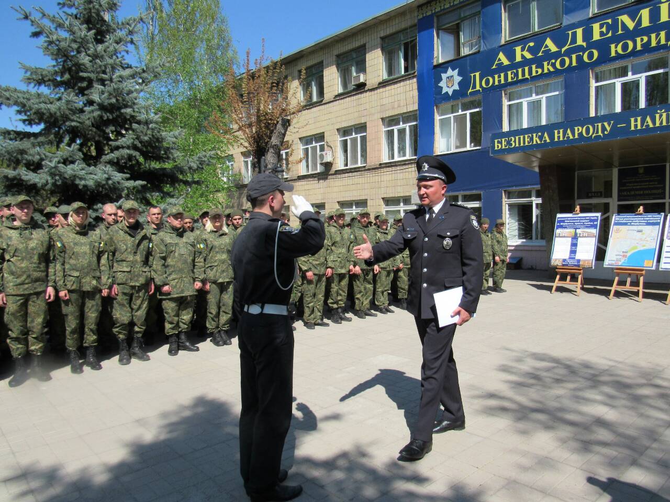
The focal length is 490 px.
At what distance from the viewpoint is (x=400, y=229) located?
414 cm

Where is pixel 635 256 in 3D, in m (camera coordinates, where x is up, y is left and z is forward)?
(-0.12, -6.74, 11.08)

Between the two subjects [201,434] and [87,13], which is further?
[87,13]

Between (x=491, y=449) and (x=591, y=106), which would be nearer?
(x=491, y=449)

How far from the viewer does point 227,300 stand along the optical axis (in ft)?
25.2

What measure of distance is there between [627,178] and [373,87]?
11060mm

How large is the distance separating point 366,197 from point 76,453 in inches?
751

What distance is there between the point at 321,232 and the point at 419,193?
4.31 ft

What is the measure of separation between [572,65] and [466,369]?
13.6 metres

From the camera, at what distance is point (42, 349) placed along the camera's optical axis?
590 cm

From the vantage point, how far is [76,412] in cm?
479

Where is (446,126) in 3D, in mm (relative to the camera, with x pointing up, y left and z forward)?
(4887, -4393, 19422)

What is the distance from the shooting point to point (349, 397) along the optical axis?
503cm

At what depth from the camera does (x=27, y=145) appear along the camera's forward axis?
8445mm

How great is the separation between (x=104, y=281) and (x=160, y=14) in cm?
2292

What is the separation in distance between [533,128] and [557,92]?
5.09 metres

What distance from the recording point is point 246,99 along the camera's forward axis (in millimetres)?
19672

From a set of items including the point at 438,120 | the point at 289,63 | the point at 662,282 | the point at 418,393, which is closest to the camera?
the point at 418,393

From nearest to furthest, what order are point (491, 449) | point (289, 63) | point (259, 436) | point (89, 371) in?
point (259, 436), point (491, 449), point (89, 371), point (289, 63)

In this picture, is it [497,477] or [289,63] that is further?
[289,63]

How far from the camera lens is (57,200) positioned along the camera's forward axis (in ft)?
28.9

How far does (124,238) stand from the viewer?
21.6 ft

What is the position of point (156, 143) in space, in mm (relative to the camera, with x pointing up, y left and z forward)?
(2085, 3438, 9531)
